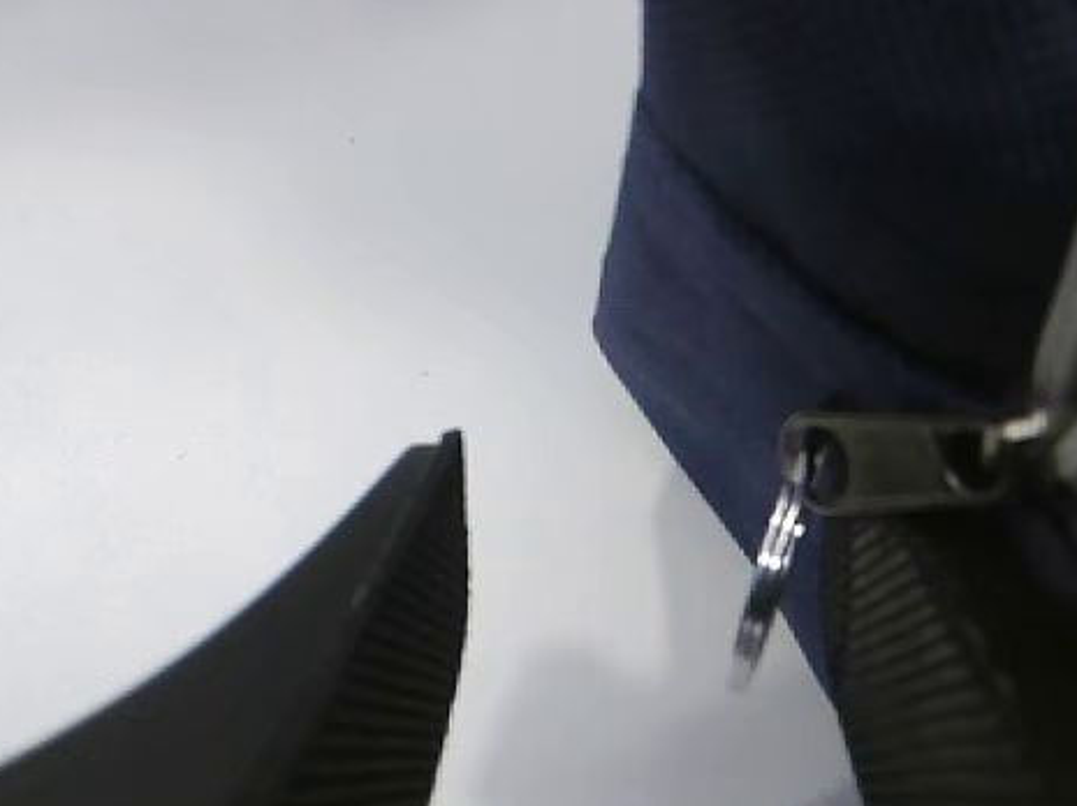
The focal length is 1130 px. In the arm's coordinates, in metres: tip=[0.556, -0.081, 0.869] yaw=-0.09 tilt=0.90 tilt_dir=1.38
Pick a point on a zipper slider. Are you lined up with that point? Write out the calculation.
Zipper slider: at (848, 466)
Where the gripper would land if lowered straight down: (583, 623)
Error right in the image ≈ 0.016 m
Error up in the image ≈ -0.001 m
Image right, in the arm's axes = (cos(yaw), sin(yaw)) = (cos(-0.09), sin(-0.09)) = (0.996, -0.090)
Image up, in the arm's axes = (-sin(yaw), cos(yaw)) = (0.090, 0.996)
Move = error right × image right + error up × image up = 0.016 × (0.996, -0.090) + (-0.001) × (0.090, 0.996) = (0.016, -0.002) m
New position = tip + move = (0.556, -0.081) + (0.016, -0.002) = (0.572, -0.083) m
Distance to move = √(0.016² + (-0.002)²) = 0.016 m
Lined up (within 0.02 m)? 0.016 < 0.02, so yes
